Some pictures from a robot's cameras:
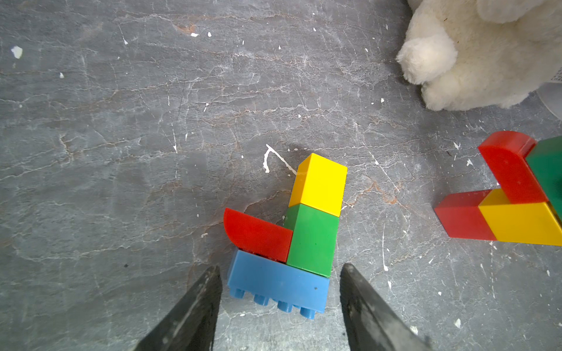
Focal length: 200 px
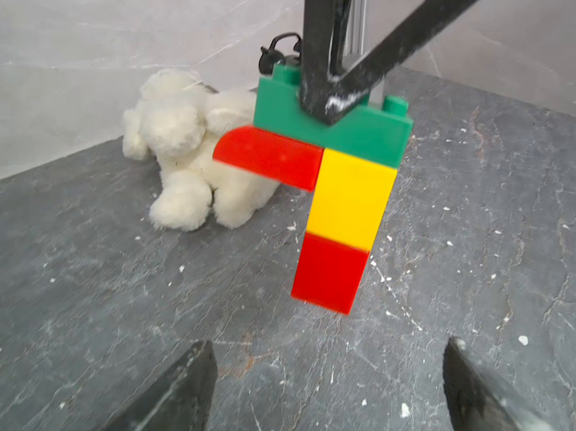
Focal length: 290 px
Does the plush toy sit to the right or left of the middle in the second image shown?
left

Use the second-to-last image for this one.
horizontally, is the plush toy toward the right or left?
right

